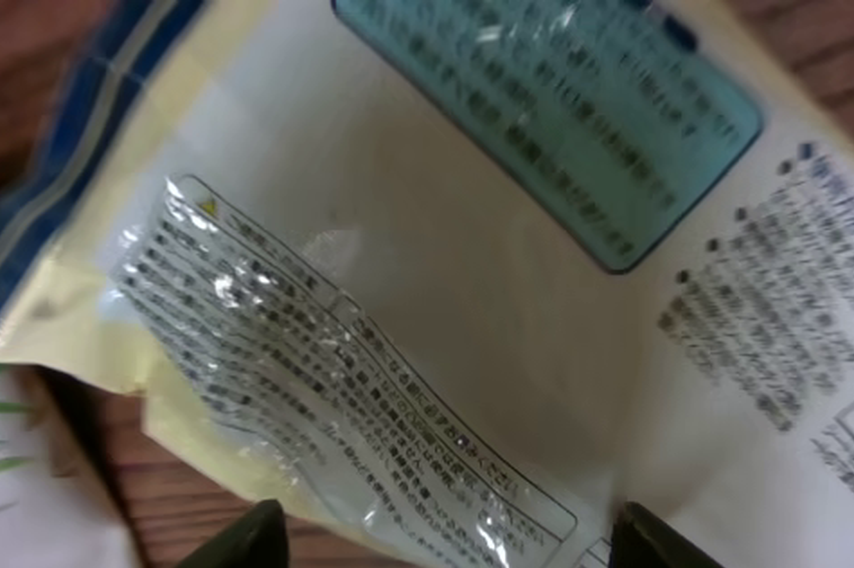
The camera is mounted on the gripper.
Q: Is the gap between the fingertips and the pale snack packet at column 6, row 549 smaller than 2 inches?
A: no
